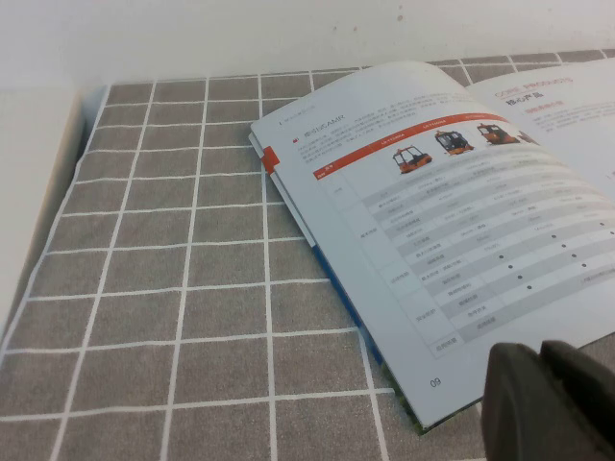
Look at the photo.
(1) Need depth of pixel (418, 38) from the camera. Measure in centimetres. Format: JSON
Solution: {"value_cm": 56.6}
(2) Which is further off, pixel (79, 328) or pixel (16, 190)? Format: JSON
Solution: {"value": "pixel (16, 190)"}
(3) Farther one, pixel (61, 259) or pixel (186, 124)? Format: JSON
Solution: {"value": "pixel (186, 124)"}
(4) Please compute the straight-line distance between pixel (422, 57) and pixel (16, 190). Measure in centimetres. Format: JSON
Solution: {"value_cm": 38.9}
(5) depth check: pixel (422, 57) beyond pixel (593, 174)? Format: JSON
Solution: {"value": true}
